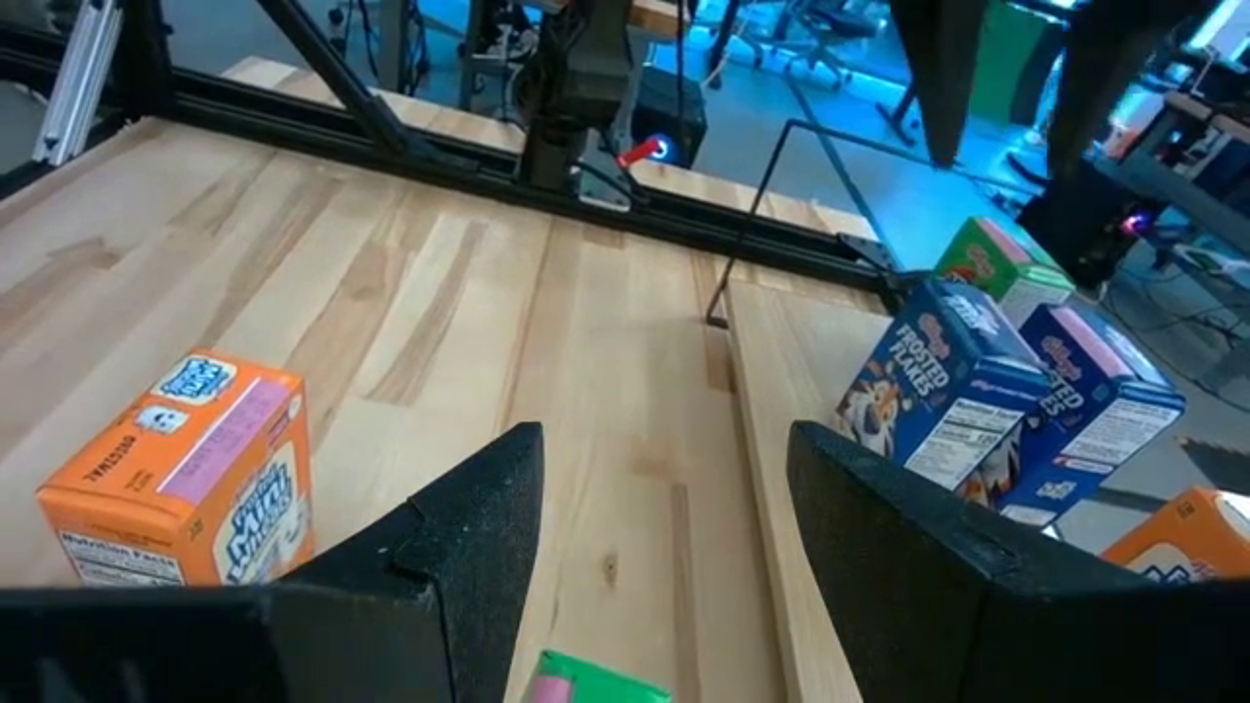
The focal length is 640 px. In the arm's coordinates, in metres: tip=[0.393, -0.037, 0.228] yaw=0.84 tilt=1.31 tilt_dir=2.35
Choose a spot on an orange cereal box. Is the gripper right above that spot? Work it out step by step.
Orange cereal box: at (1186, 547)
Where the gripper would land: below the picture
Gap right in the picture ≈ 0.242 m
Gap up in the picture ≈ 0.080 m
Picture right, in the arm's axes = (cos(yaw), sin(yaw)) = (cos(0.84), sin(0.84)) = (0.667, 0.745)
Picture up, in the arm's axes = (-sin(yaw), cos(yaw)) = (-0.745, 0.667)
Move = gap right × picture right + gap up × picture up = 0.242 × (0.667, 0.745) + 0.080 × (-0.745, 0.667) = (0.102, 0.234) m
New position = tip + move = (0.393, -0.037) + (0.102, 0.234) = (0.495, 0.197) m
Distance to move = √(0.102² + 0.234²) = 0.255 m
Lined up (within 0.02 m)? 0.255 ≥ 0.02, so no
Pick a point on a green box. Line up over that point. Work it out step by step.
Green box: at (997, 260)
Where the gripper would land: below the picture
Gap right in the picture ≈ 0.248 m
Gap up in the picture ≈ 0.282 m
Picture right, in the arm's axes = (cos(yaw), sin(yaw)) = (cos(0.84), sin(0.84)) = (0.667, 0.745)
Picture up, in the arm's axes = (-sin(yaw), cos(yaw)) = (-0.745, 0.667)
Move = gap right × picture right + gap up × picture up = 0.248 × (0.667, 0.745) + 0.282 × (-0.745, 0.667) = (-0.045, 0.373) m
New position = tip + move = (0.393, -0.037) + (-0.045, 0.373) = (0.348, 0.336) m
Distance to move = √((-0.045)² + 0.373²) = 0.376 m
Lined up to begin with (within 0.02 m)? 0.376 ≥ 0.02, so no
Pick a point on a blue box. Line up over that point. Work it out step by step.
Blue box: at (1114, 401)
Where the gripper would land: below the picture
Gap right in the picture ≈ 0.250 m
Gap up in the picture ≈ 0.154 m
Picture right, in the arm's axes = (cos(yaw), sin(yaw)) = (cos(0.84), sin(0.84)) = (0.667, 0.745)
Picture up, in the arm's axes = (-sin(yaw), cos(yaw)) = (-0.745, 0.667)
Move = gap right × picture right + gap up × picture up = 0.250 × (0.667, 0.745) + 0.154 × (-0.745, 0.667) = (0.052, 0.289) m
New position = tip + move = (0.393, -0.037) + (0.052, 0.289) = (0.445, 0.252) m
Distance to move = √(0.052² + 0.289²) = 0.294 m
Lined up to begin with (within 0.02 m)? 0.294 ≥ 0.02, so no
